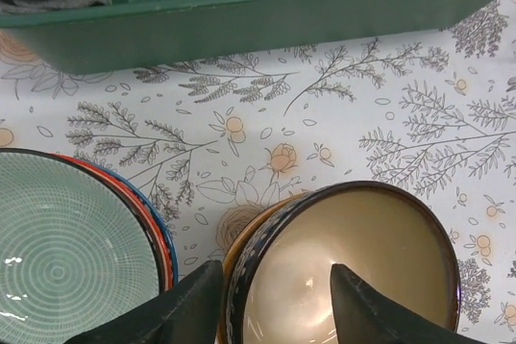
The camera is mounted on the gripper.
Should a rope on the teal patterned bowl at (67, 261) be pulled leftwards to centre it in the frame? Answer: no
From the viewpoint of someone looking back toward the camera, is the green divided tray at (148, 28) on their left or right? Answer: right
Imagine wiping the image blank with a sideways stroke beginning at the left border. Does the teal patterned bowl at (67, 261) vanish ahead of the centre point? Answer: yes
